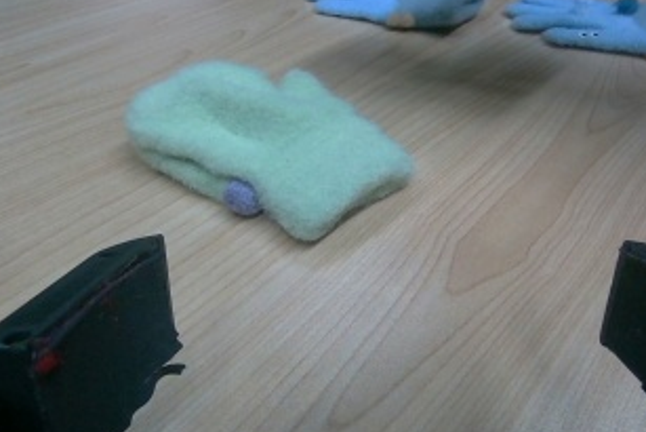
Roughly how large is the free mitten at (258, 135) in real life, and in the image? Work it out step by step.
True span ≈ 10.8 cm
Opposite edges: (157, 82), (379, 199)
Span in pixels = √((379 - 157)² + (199 - 82)²) = 251 px
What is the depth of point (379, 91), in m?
0.248
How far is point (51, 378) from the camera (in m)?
0.060
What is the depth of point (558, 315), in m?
0.146
